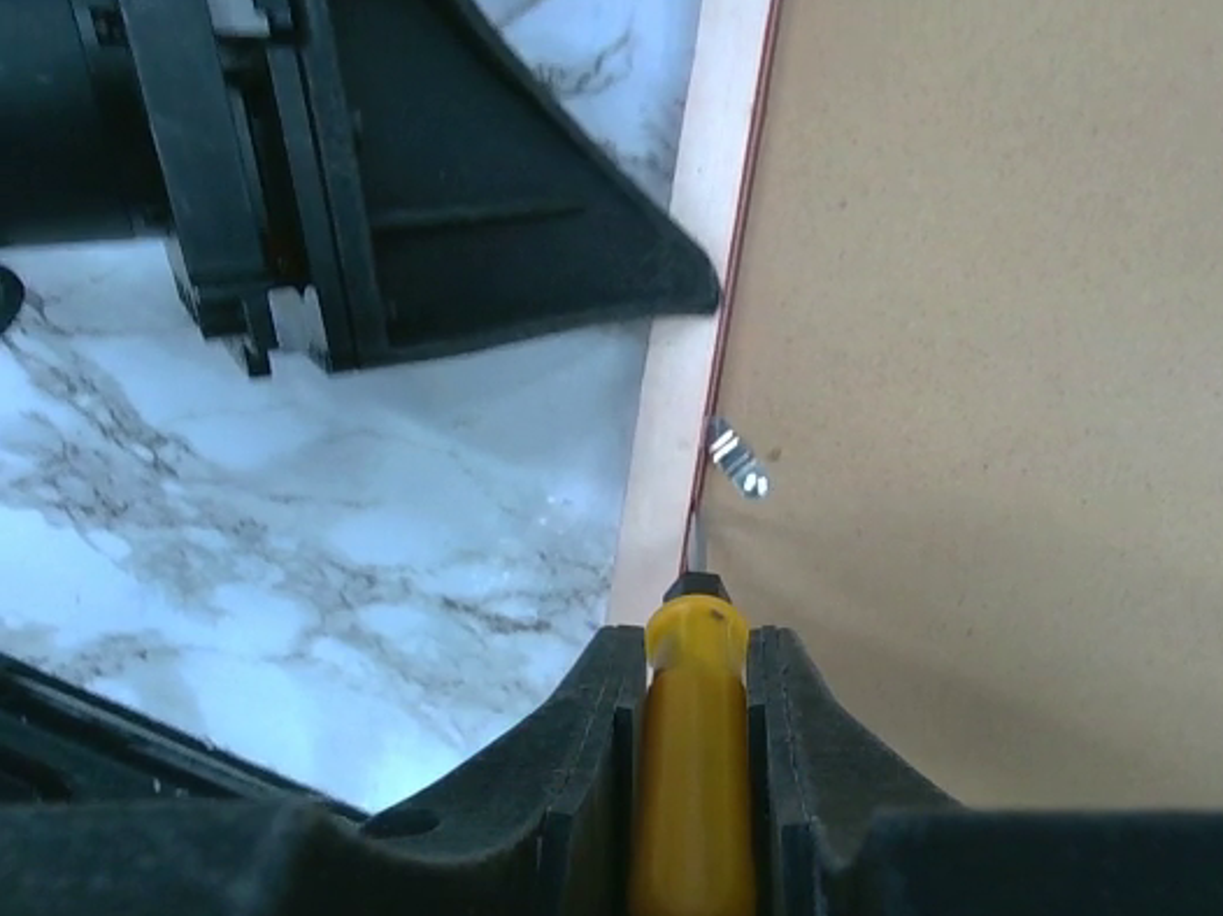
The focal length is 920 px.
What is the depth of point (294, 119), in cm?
13.4
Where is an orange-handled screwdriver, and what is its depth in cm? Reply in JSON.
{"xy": [694, 875], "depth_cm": 4.1}
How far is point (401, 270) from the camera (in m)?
0.16
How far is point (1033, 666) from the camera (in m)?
0.22
